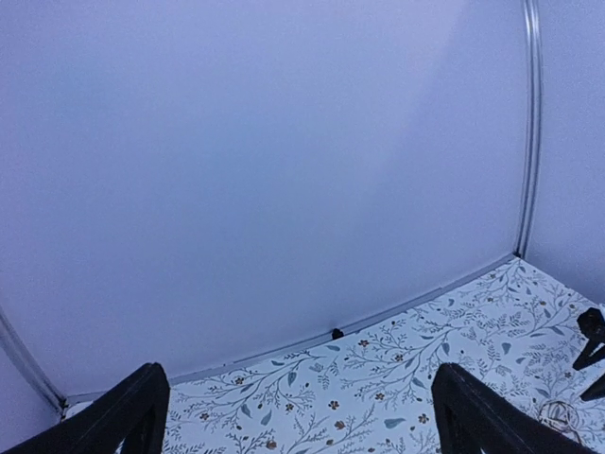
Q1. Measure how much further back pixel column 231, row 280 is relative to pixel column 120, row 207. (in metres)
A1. ~0.098 m

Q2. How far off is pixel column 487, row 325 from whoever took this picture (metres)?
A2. ~0.536 m

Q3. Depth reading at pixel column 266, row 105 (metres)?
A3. ~0.436 m

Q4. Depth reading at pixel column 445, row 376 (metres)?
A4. ~0.086 m

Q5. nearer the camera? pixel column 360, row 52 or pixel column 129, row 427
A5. pixel column 129, row 427

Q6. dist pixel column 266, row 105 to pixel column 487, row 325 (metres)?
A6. ~0.563 m

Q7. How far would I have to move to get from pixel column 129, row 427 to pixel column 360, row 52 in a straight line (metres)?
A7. ~0.516 m

